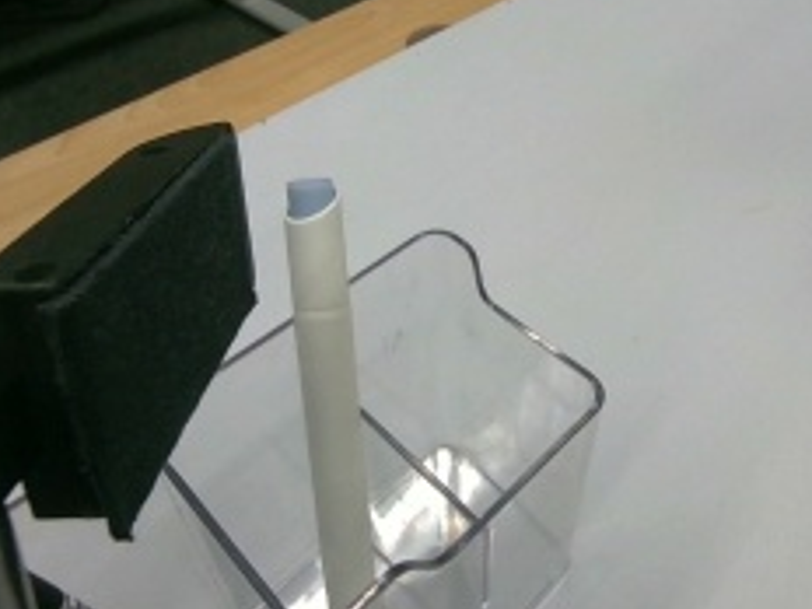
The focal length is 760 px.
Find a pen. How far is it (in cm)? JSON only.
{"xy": [323, 369], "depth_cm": 16.1}
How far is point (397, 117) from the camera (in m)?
0.42
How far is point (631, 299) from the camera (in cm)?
32.0
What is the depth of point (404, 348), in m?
0.21
